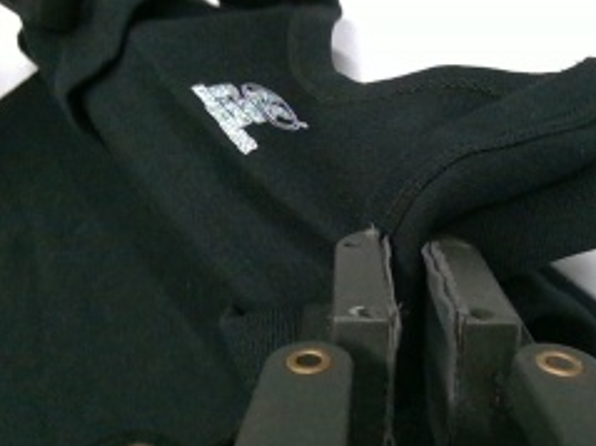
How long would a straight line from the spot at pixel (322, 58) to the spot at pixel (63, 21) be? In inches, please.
3.3 in
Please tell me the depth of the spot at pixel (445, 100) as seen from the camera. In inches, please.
4.8 in
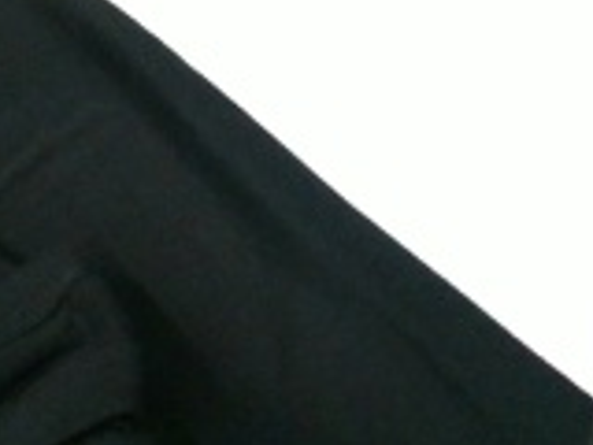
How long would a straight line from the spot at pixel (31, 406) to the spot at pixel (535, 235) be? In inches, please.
5.5 in
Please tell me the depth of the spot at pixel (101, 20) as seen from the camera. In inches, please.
10.6 in
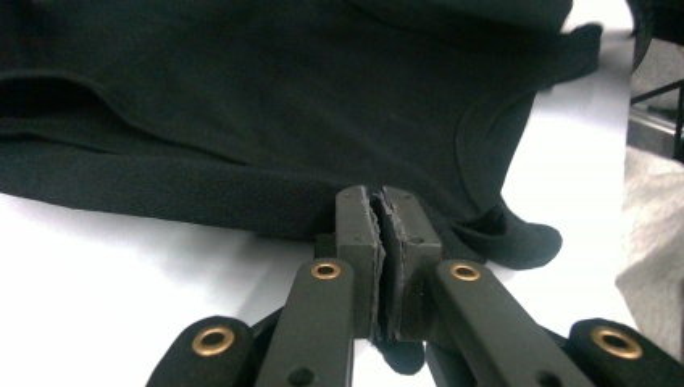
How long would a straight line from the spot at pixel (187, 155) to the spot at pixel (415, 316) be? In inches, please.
6.0 in
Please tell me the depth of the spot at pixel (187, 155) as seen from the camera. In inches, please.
7.3 in
